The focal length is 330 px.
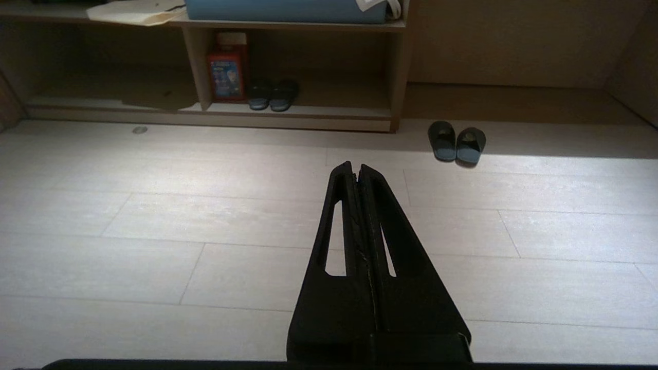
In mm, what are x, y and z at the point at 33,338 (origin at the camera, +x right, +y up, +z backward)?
(-671, -346, -740)

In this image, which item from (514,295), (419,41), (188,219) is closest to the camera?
(514,295)

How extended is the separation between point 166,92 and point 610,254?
5.813ft

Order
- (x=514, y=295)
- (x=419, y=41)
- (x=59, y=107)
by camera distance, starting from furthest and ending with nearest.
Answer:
(x=419, y=41)
(x=59, y=107)
(x=514, y=295)

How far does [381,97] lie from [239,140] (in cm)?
65.6

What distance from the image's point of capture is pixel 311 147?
52.26 inches

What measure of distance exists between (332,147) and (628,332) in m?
1.023

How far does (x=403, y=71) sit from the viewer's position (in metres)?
1.247

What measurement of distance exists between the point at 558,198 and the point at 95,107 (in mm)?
1846

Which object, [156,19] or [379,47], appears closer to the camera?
[156,19]

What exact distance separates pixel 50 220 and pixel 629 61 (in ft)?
8.225

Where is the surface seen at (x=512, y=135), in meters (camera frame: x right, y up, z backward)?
(0.782, 0.215, -1.418)

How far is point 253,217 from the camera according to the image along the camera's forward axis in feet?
3.390

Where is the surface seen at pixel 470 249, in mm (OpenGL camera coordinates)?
(403, -185, -954)

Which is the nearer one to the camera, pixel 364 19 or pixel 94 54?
pixel 364 19

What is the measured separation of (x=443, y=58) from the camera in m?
1.711

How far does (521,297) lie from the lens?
33.02 inches

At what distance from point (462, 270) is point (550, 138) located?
2.884 ft

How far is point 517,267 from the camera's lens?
0.908 meters

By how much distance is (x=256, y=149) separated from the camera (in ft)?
4.291

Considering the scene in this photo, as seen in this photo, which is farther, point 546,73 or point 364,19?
point 546,73

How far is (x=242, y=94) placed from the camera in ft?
4.768

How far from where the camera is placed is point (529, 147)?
4.435ft
